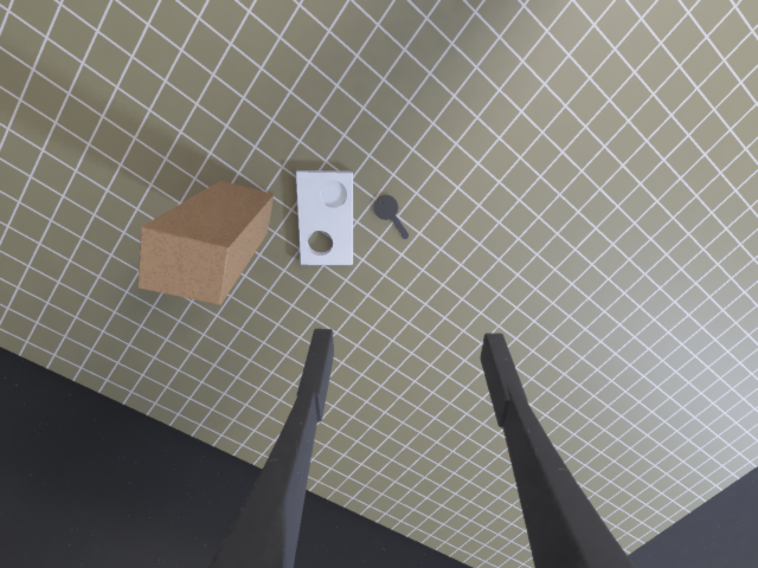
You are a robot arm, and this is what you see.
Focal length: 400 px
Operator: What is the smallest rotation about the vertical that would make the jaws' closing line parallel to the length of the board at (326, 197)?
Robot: Around 89°.
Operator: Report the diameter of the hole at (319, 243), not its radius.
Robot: Around 3 cm.
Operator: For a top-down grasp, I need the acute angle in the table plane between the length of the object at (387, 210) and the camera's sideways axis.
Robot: Around 47°.
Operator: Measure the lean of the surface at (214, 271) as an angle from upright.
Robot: Around 90°.
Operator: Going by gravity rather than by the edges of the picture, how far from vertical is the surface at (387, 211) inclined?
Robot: Around 90°.
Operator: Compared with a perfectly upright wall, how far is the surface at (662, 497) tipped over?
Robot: Around 90°.
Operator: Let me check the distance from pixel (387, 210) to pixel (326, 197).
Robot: Around 7 cm.
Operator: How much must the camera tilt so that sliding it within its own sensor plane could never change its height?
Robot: Around 24°.
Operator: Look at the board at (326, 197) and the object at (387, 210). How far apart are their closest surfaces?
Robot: Around 2 cm.
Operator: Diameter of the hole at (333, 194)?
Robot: Around 3 cm.
